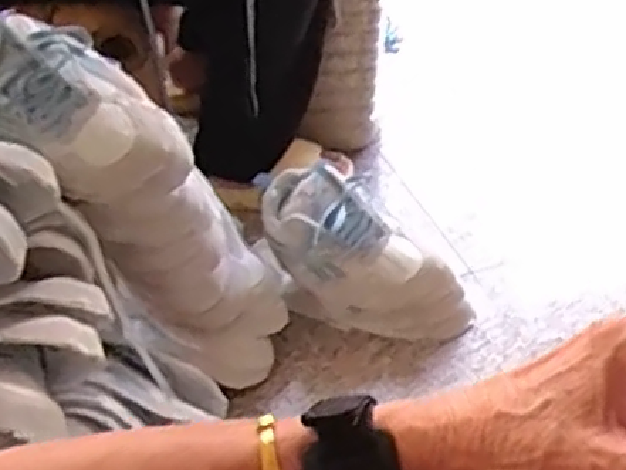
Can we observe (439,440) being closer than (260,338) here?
Yes

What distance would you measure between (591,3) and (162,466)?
1606 mm

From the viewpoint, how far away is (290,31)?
45.34 inches

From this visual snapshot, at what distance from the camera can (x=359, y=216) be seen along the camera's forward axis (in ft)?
3.339

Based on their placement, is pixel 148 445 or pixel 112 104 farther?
pixel 112 104

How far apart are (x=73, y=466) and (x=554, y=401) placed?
0.183m

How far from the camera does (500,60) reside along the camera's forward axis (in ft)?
5.342

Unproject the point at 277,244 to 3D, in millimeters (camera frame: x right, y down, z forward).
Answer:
(-42, 11, 1034)

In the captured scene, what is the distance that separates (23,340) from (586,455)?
1.734 feet

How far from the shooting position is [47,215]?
2.587 ft

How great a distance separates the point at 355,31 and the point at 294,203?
324 millimetres

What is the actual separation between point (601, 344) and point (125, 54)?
87.8 cm

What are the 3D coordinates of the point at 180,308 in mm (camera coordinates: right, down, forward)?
(-143, 80, 953)

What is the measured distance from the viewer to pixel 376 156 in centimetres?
134.3

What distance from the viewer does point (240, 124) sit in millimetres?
1314

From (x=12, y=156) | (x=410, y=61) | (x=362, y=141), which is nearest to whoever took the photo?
(x=12, y=156)

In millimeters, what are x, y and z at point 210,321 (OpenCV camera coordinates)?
(-111, 94, 958)

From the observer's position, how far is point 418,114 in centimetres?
159.9

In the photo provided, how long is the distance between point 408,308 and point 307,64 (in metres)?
0.396

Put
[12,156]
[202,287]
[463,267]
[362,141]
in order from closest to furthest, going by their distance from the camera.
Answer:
[12,156], [202,287], [463,267], [362,141]

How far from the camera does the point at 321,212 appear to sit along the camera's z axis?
0.989m

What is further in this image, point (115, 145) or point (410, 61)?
point (410, 61)

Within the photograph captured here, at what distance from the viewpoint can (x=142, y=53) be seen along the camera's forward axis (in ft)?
3.601
